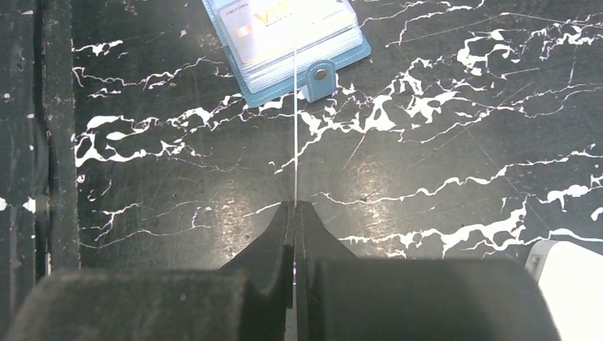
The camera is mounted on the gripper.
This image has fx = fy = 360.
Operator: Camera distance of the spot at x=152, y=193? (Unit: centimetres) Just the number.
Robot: 27.6
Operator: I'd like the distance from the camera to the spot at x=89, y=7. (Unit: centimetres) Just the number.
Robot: 30.5
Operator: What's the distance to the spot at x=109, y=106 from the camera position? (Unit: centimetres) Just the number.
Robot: 29.0
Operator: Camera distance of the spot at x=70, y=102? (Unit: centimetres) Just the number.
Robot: 29.4
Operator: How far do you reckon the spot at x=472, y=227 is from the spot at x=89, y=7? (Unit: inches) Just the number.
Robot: 14.1
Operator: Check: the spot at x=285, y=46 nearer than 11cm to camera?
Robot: No.
